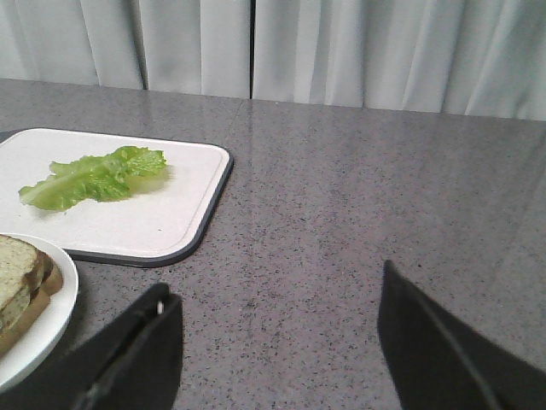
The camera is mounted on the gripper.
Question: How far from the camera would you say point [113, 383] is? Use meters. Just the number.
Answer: 0.073

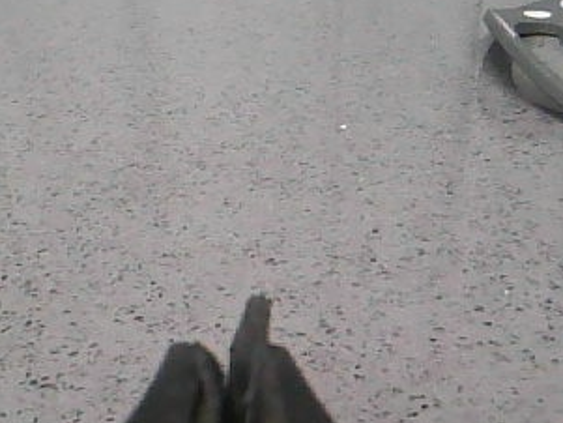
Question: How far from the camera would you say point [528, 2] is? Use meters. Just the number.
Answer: 0.587

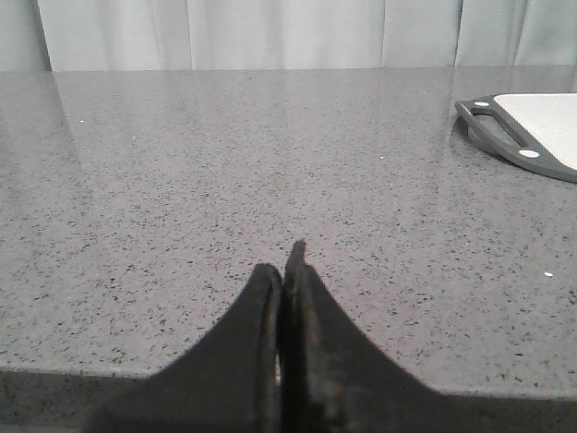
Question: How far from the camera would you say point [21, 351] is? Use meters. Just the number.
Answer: 0.212

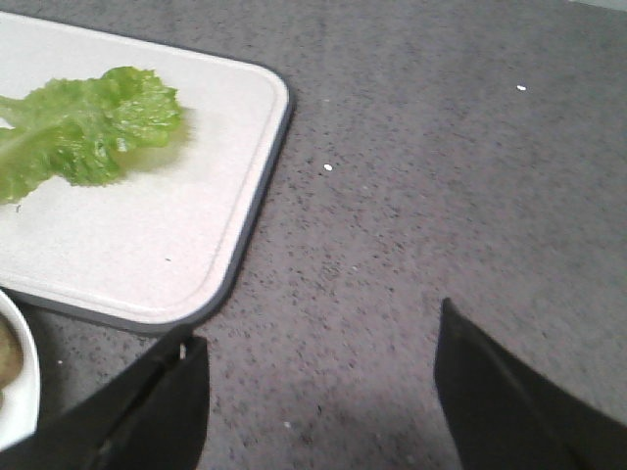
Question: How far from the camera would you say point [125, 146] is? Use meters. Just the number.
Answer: 0.322

